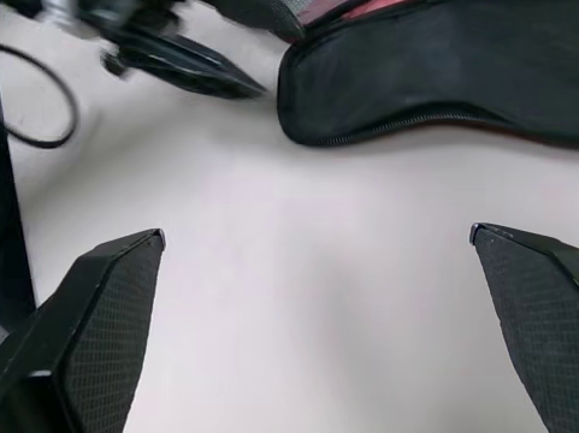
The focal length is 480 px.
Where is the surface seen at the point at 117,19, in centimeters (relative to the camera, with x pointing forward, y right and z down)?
(22.9, -8.6, -9.8)

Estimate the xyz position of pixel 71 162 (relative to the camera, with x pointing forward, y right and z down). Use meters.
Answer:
(0.312, -0.147, -0.036)

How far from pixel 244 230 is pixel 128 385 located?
0.539 ft

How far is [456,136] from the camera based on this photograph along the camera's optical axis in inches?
9.76

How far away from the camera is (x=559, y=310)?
0.248 feet

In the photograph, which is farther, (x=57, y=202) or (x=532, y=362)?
(x=57, y=202)

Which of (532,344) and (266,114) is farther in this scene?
(266,114)

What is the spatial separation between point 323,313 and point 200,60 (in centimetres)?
14.4

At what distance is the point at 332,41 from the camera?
311 mm

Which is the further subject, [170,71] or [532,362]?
[170,71]

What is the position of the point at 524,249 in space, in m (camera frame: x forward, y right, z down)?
(0.086, 0.042, 0.006)

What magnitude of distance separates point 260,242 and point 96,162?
140mm

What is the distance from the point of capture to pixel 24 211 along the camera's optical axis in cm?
29.6

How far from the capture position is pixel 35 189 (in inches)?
11.99

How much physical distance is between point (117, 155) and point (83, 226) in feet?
0.179

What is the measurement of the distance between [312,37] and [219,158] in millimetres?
112

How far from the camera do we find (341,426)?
0.171m

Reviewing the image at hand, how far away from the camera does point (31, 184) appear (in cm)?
30.8

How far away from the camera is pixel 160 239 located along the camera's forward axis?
0.103 m

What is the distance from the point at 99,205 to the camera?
0.282 m
